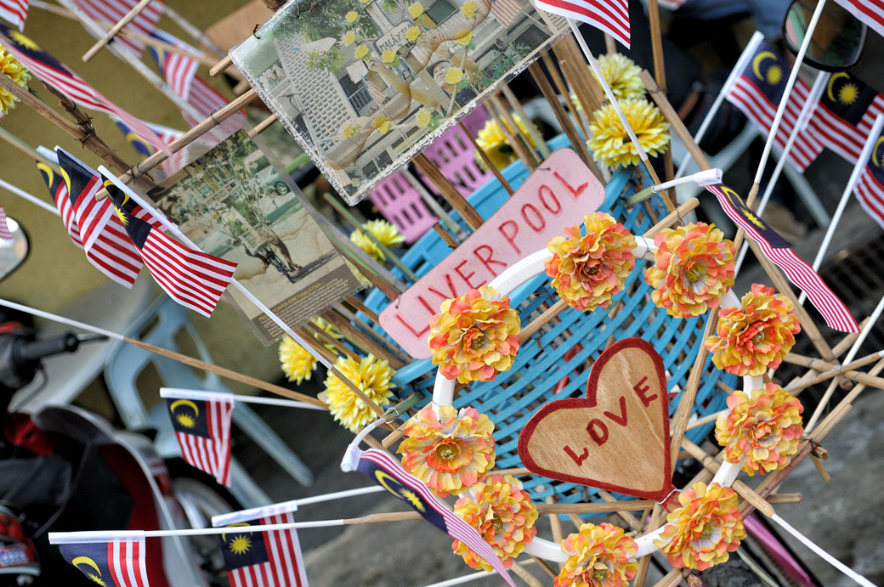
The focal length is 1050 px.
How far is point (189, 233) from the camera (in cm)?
106.2
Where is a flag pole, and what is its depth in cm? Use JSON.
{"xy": [244, 292], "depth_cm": 105.1}
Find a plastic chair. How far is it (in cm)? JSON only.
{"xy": [185, 378], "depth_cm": 209.0}
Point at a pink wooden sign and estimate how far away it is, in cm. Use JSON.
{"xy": [499, 244], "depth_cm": 107.6}
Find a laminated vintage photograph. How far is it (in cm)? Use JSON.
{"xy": [257, 233], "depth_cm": 107.4}
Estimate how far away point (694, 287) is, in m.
1.005
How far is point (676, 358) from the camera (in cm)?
114.2
